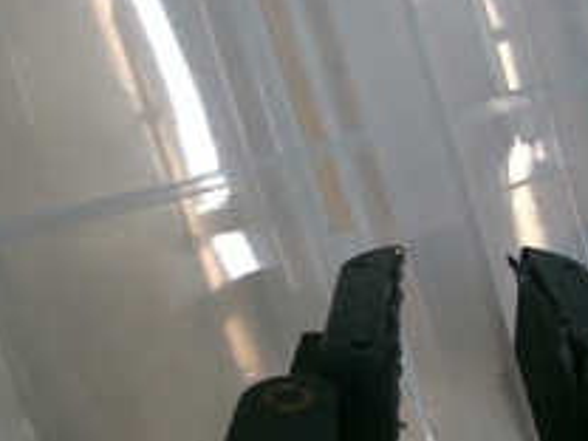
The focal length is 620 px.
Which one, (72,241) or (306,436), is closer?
(306,436)

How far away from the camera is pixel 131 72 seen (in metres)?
0.265

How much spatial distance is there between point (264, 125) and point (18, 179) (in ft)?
0.313

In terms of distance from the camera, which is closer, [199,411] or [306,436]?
[306,436]

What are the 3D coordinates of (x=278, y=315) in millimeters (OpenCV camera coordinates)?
(-6, 41, 267)

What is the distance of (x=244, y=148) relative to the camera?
27.1 centimetres

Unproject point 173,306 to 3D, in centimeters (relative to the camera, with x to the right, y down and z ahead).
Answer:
(-4.7, 3.5, 25.9)

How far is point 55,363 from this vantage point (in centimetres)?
25.0

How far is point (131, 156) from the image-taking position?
26.2cm

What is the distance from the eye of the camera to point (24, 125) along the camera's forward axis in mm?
256

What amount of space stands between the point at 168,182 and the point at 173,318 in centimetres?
5.5

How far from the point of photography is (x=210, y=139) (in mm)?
268

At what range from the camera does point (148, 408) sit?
25.4 centimetres

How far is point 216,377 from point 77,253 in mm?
72

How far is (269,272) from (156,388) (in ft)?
0.211

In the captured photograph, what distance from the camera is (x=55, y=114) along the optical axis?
258mm

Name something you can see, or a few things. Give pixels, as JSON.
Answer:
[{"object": "clear rim strip", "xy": [431, 134]}]
